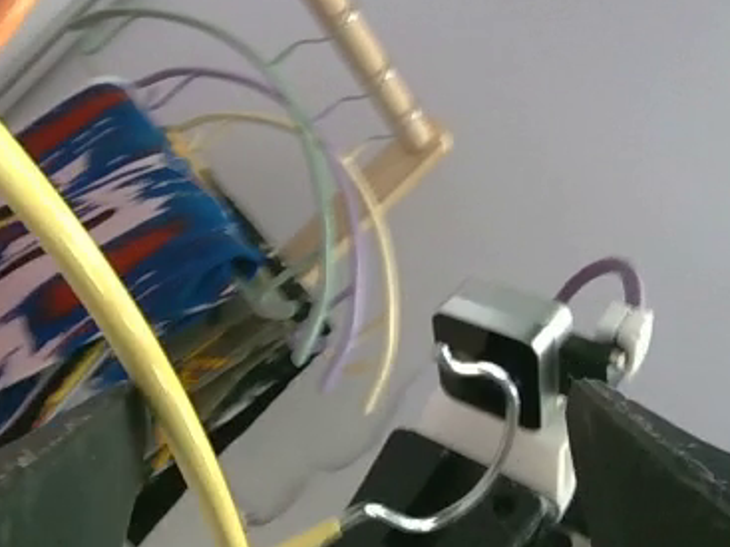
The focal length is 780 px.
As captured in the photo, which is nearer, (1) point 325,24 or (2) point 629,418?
(2) point 629,418

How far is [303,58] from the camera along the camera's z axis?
82.9 centimetres

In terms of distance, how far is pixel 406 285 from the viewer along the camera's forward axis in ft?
2.754

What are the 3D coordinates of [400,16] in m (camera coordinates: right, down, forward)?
(0.039, -0.281, 0.854)

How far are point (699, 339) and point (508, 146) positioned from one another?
286 mm

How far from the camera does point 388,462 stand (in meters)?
0.254

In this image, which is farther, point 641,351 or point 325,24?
point 325,24

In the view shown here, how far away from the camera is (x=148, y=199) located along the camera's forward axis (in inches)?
21.72

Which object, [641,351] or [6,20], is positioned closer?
[641,351]

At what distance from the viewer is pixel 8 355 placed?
1.737ft

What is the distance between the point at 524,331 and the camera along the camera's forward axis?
0.798ft

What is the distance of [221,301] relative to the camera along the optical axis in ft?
1.699

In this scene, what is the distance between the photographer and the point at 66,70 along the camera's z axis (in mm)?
878

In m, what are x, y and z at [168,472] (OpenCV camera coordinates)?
(-0.162, 0.162, 0.631)

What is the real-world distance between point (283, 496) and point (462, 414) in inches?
23.97

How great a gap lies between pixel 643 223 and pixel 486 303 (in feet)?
2.032

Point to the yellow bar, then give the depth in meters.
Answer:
(82,271), 0.109 meters

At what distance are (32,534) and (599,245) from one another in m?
0.783
